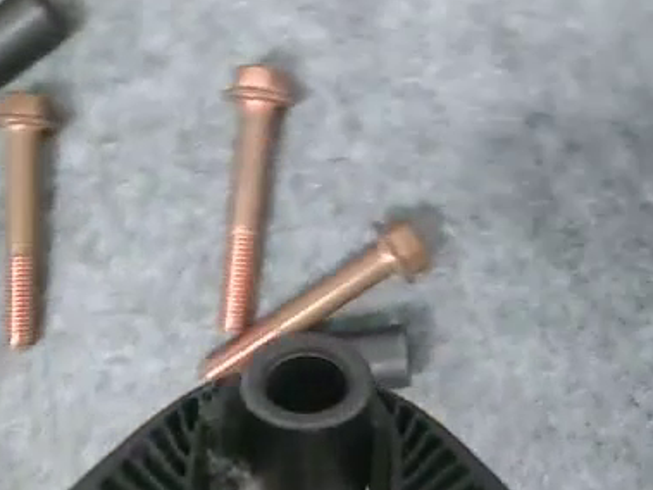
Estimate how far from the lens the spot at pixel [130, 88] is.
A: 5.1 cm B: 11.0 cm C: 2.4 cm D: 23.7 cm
D
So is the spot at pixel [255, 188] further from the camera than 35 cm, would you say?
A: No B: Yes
A
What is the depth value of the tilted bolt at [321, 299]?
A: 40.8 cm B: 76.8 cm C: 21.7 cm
C
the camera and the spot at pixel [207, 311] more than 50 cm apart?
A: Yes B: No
B
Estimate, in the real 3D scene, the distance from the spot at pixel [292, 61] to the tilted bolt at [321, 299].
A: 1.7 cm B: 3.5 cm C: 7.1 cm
C
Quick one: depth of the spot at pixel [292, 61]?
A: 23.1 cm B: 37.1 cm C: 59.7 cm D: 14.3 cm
A
